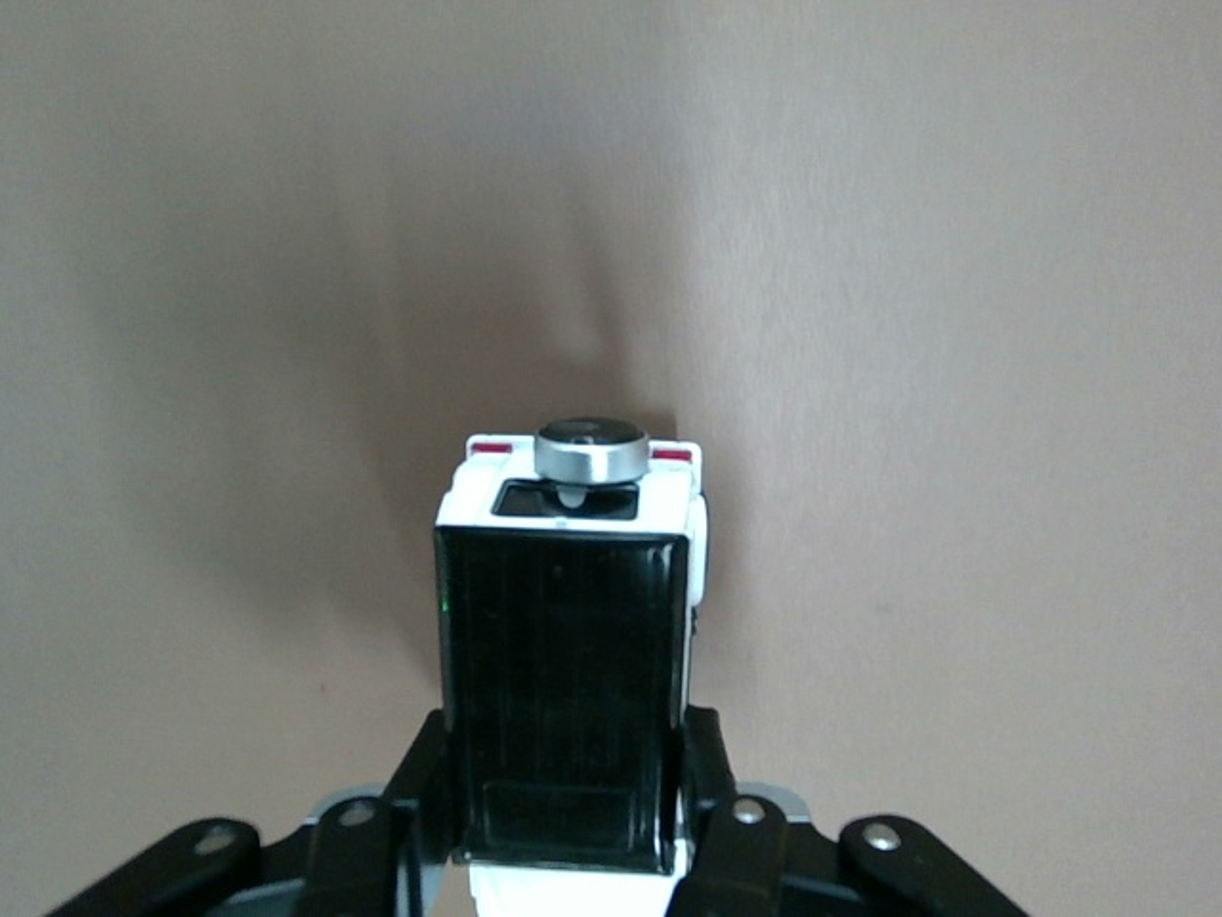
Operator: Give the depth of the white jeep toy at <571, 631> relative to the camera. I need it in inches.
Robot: 4.9 in
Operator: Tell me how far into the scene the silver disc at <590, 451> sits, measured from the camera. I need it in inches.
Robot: 5.0 in
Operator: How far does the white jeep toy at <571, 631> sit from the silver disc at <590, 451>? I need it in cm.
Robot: 3.0 cm
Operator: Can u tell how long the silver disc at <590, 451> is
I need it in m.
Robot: 0.020 m
